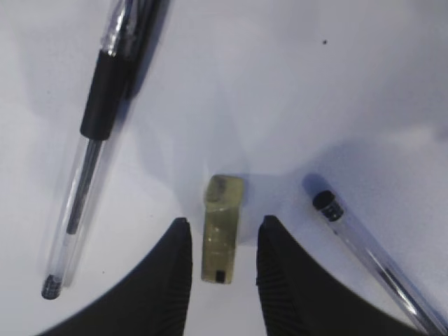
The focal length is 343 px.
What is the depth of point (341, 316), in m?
0.064
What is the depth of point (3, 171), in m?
0.138
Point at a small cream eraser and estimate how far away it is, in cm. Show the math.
Position in the image: (223, 231)
Endpoints: (213, 283), (226, 175)
Size in pixels = sqrt((226 - 213)**2 + (283 - 175)**2) = 109 px
Actual size ~ 3.8 cm
Depth = focal length * actual size / size in pixels = 343 * 3.8 / 109 = 12.0 cm
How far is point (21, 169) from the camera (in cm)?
13.7
